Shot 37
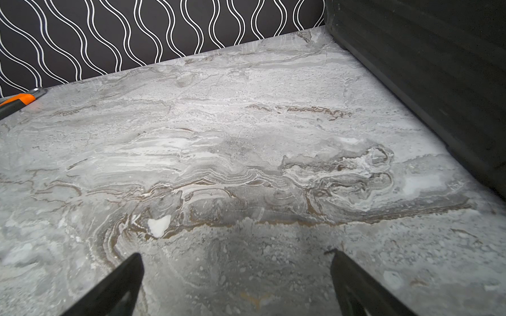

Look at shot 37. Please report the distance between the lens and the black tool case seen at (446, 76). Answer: 6.4 inches
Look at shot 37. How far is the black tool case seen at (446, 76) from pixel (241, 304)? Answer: 8.9 inches
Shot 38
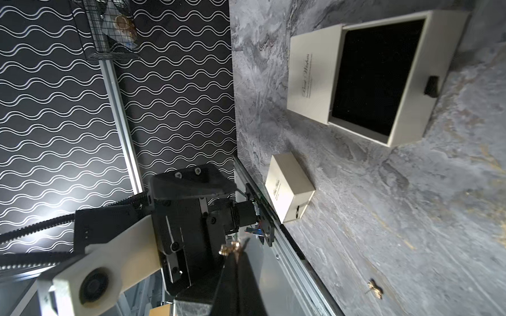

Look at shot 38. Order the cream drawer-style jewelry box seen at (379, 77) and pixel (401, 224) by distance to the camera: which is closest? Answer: the cream drawer-style jewelry box seen at (379, 77)
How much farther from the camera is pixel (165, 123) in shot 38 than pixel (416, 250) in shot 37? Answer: 20.6 inches
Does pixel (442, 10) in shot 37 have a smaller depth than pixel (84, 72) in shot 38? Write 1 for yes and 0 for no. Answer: 1
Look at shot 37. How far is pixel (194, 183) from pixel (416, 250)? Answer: 7.3 inches
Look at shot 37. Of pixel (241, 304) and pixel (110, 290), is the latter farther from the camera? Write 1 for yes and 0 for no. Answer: 0
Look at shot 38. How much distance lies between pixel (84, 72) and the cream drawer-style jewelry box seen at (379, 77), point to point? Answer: 29.3 inches
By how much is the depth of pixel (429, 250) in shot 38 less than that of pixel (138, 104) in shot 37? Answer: 5.1 inches
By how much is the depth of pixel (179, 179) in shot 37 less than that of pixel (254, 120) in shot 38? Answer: 11.8 inches
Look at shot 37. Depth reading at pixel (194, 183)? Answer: 7.5 inches
